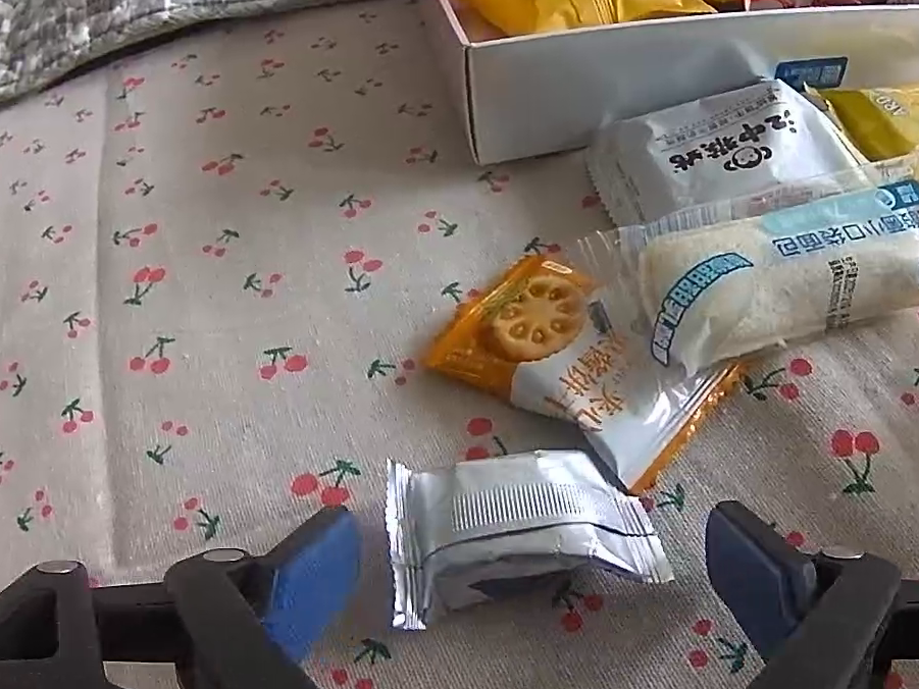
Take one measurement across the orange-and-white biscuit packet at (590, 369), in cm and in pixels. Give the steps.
Actual span ≈ 6.8 cm
Edge pixels: (475, 298), (693, 433)
Span in pixels = √((693 − 475)² + (433 − 298)²) = 256 px
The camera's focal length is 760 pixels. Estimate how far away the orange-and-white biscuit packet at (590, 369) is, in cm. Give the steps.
Distance = focal length × actual span ÷ span in pixels = 760 × 6.8 ÷ 256 = 20.2 cm
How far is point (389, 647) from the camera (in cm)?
15.4
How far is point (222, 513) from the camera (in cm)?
17.7
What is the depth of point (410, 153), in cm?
27.4
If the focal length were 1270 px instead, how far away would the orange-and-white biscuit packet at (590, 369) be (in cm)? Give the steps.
Distance = focal length × actual span ÷ span in pixels = 1270 × 6.8 ÷ 256 = 33.7 cm
